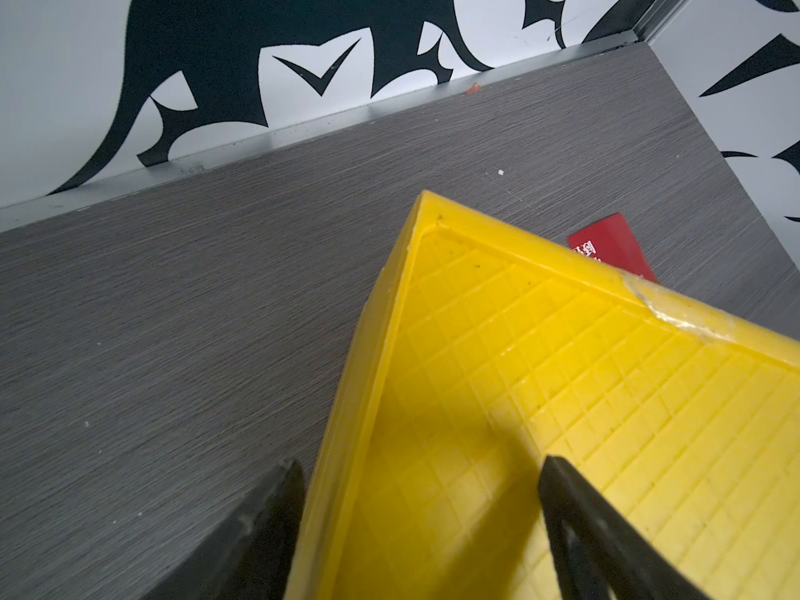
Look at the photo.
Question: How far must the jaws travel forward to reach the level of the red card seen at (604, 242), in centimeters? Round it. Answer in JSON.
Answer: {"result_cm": 34}

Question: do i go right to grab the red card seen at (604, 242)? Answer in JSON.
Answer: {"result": true}

